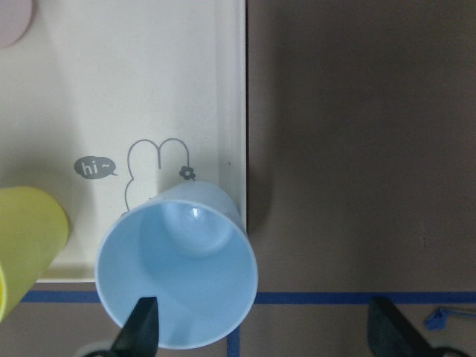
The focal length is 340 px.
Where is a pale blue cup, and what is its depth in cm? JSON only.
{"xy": [179, 249], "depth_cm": 24.2}
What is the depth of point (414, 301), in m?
0.261
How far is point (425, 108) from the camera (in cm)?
22.9
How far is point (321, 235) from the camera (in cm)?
25.0
